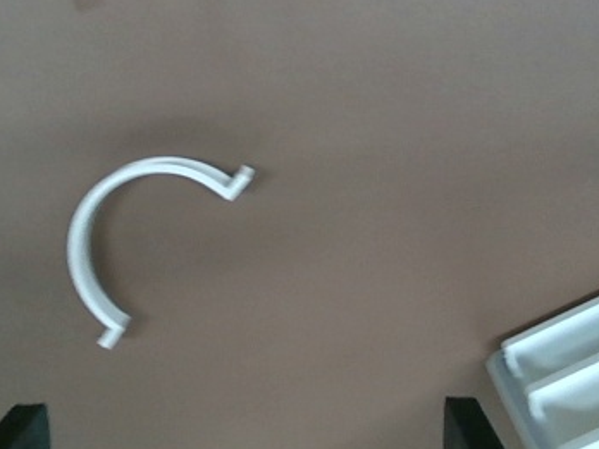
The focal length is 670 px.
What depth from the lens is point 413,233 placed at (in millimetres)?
564

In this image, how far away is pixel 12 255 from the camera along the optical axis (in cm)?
57.2

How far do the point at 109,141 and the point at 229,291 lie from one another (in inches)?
6.39

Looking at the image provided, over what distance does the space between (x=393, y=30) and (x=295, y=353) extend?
0.289m

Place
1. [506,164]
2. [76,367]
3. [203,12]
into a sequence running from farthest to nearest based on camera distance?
[76,367]
[506,164]
[203,12]

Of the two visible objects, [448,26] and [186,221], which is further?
[186,221]

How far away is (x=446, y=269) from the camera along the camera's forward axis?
0.574m

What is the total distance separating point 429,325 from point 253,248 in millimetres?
167

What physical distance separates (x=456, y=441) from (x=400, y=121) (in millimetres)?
418

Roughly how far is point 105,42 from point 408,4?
0.790 feet

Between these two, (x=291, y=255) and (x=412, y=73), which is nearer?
(x=412, y=73)

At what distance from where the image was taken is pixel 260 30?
1.684 ft

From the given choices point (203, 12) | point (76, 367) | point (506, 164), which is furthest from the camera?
point (76, 367)

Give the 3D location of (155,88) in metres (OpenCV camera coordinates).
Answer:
(-0.116, -0.110, 0.528)

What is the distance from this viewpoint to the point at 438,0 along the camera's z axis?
50.6cm

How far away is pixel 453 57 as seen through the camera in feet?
1.705

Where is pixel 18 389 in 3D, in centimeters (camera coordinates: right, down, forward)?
(-25.3, 14.8, 61.1)

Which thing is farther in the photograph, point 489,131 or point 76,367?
point 76,367

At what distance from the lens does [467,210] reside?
1.832ft

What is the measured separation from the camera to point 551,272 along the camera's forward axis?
1.885 feet

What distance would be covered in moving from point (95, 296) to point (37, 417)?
0.436 metres

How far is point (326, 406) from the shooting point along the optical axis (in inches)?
24.23

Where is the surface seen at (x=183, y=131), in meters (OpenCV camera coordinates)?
(-0.095, -0.076, 0.538)
